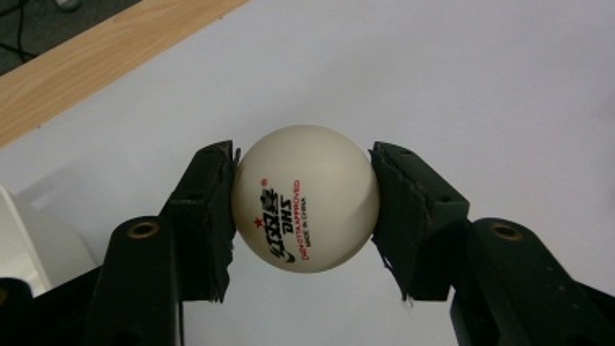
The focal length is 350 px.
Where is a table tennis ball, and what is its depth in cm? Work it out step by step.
Position in the image: (305, 187)
Edge pixels: (231, 198), (378, 198)
Size in the image = 378 - 231 = 147 px
Physical size ≈ 3.7 cm
Distance = focal length × physical size / size in the image = 350 × 3.7 / 147 = 8.8 cm
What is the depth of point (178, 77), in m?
0.33
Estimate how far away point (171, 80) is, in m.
0.33
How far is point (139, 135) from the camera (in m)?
0.31
